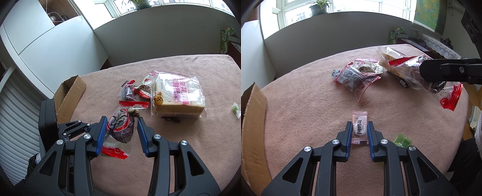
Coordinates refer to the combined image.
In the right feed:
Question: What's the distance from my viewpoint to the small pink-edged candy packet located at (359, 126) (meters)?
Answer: 0.116 m

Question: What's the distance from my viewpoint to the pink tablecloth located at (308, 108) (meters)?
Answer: 0.147 m

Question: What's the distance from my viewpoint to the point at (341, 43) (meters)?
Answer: 0.644 m

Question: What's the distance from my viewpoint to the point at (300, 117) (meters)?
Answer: 0.136 m

